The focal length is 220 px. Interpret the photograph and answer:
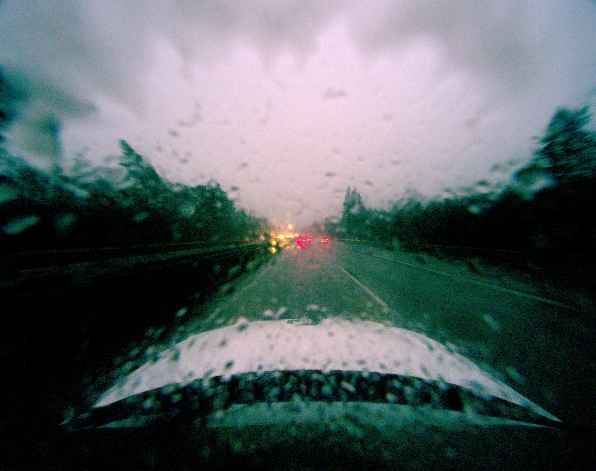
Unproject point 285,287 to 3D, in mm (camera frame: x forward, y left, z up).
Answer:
(6640, 502, -1570)

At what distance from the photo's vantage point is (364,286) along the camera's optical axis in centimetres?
668

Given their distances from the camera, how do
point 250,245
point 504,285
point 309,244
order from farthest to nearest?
1. point 309,244
2. point 250,245
3. point 504,285

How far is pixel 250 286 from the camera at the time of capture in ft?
22.3

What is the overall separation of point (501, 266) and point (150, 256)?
14.5 metres

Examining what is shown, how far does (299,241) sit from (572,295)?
893 inches

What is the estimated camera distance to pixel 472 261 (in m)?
12.5

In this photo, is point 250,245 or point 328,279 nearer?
point 328,279

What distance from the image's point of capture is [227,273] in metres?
7.92

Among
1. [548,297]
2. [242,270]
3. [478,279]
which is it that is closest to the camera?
[548,297]

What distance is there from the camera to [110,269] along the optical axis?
4796mm

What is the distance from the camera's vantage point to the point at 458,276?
810 cm

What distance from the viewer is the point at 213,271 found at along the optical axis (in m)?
8.67

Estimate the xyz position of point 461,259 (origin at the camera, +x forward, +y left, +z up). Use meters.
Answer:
(13.57, -9.71, -1.51)

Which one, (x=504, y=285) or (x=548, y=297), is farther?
(x=504, y=285)

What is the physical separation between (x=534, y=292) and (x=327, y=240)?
35.9 metres

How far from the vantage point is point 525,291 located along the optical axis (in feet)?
18.9

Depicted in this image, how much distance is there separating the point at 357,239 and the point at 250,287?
3689 centimetres

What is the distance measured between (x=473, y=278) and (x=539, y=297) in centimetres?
204

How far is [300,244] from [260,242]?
7358mm

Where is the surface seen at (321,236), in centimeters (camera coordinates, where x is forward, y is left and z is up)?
(4146, -359, -36)

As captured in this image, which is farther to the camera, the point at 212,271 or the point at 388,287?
the point at 212,271

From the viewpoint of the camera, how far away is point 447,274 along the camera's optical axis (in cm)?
867
